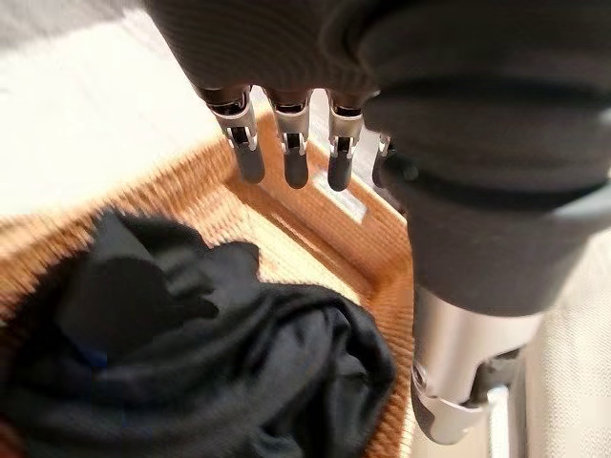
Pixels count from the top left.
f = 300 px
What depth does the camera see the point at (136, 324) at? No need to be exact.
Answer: 16 centimeters.
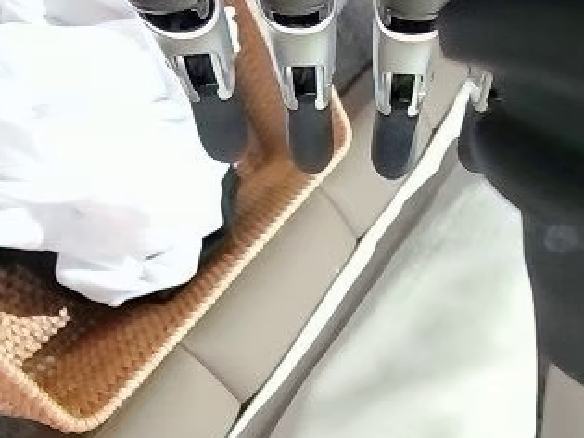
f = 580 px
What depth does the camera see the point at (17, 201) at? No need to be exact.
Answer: 32 centimeters.
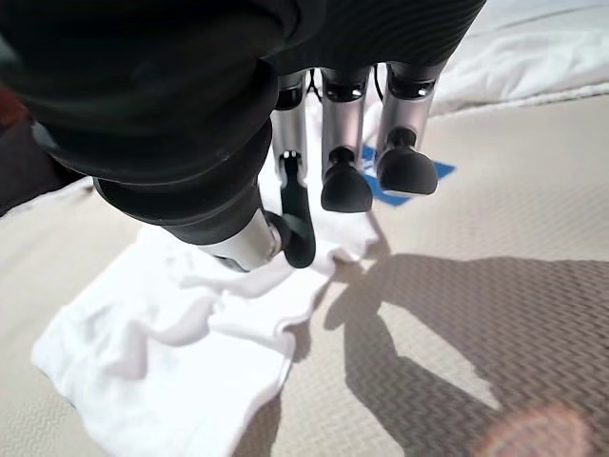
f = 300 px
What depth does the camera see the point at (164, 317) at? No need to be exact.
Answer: 16 centimeters.
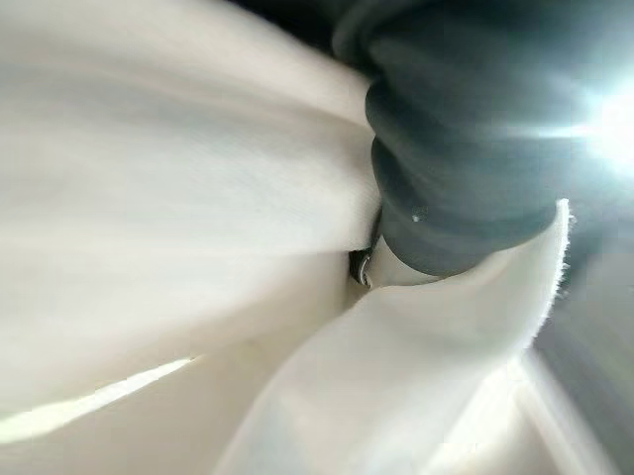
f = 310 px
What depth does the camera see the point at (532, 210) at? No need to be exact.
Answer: 6 centimeters.
